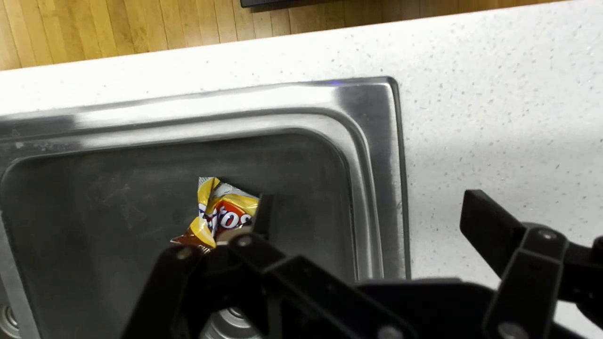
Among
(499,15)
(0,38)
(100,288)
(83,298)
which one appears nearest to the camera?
(499,15)

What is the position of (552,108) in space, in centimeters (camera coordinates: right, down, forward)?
(21.1, -4.9, 29.3)

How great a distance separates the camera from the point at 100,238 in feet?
1.579

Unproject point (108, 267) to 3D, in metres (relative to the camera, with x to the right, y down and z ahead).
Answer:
(-0.282, 0.147, 0.494)

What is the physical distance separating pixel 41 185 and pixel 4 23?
1.229 m

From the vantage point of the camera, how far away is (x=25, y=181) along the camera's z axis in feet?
1.208

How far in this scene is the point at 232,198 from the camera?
416mm

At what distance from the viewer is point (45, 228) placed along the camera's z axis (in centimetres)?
40.3

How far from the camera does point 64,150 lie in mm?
335

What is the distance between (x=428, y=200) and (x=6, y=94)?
1.333 feet

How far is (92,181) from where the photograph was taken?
18.19 inches

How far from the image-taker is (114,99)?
317mm

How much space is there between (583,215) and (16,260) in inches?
22.32

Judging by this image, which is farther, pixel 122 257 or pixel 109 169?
pixel 122 257

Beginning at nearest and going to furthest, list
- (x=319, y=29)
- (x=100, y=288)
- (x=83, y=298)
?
(x=83, y=298) → (x=100, y=288) → (x=319, y=29)

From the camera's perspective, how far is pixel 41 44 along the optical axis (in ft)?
3.977

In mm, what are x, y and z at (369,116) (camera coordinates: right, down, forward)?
(56, -43, 300)

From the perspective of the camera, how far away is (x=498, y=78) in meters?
0.290

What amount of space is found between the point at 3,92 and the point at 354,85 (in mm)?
326

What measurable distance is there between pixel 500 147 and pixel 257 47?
0.753 feet

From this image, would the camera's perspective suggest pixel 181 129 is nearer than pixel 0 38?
Yes

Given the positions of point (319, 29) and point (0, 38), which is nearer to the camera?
point (319, 29)

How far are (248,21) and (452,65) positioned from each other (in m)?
0.980
